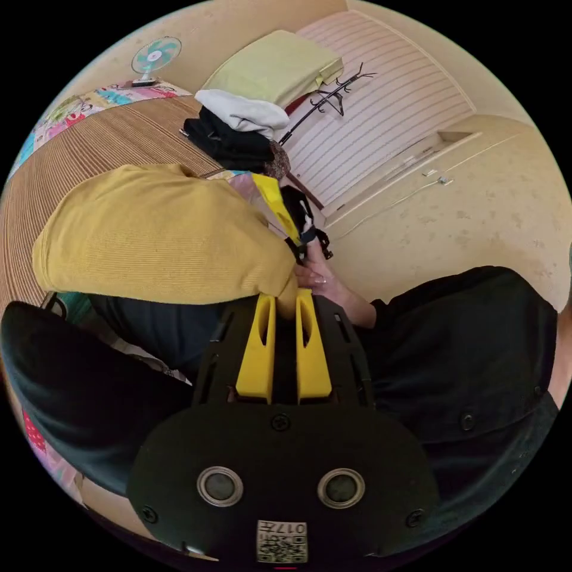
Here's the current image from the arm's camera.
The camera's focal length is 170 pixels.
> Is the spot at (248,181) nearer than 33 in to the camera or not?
Yes
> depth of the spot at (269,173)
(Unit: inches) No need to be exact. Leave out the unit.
28
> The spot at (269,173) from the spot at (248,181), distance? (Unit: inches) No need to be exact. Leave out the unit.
6
